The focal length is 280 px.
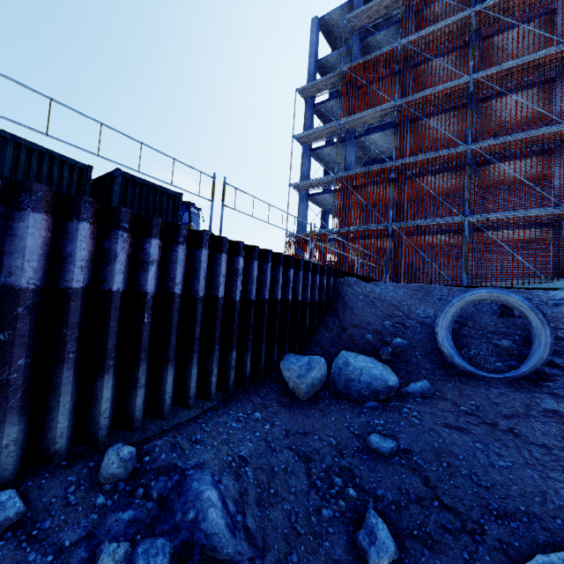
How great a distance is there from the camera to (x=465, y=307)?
1017 cm

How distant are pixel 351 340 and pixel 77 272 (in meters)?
7.00

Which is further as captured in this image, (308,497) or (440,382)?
(440,382)

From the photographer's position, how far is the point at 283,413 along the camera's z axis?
18.4 ft

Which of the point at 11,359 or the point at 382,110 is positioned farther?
the point at 382,110

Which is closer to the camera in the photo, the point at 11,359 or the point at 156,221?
the point at 11,359

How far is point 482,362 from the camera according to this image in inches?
275

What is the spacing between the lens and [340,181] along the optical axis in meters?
21.1

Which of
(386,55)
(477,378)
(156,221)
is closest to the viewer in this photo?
(156,221)

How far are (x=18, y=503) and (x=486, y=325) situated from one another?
1066cm

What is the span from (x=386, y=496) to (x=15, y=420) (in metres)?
4.91

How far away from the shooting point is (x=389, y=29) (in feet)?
69.9

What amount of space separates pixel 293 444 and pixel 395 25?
2840cm

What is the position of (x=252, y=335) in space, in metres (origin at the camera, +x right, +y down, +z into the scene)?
(-0.68, 1.24, 6.54)

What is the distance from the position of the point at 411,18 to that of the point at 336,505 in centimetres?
2831

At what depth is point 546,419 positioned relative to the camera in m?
5.00

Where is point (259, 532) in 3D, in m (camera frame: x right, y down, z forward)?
(-0.28, 3.11, 3.50)

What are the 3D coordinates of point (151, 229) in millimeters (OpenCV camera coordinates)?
(-2108, -845, 4543)

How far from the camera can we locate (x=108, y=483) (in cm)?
349

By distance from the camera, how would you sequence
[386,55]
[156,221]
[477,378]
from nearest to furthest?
1. [156,221]
2. [477,378]
3. [386,55]

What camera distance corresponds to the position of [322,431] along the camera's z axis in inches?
206

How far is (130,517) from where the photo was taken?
10.5 feet

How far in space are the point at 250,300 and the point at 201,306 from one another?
4.60 ft
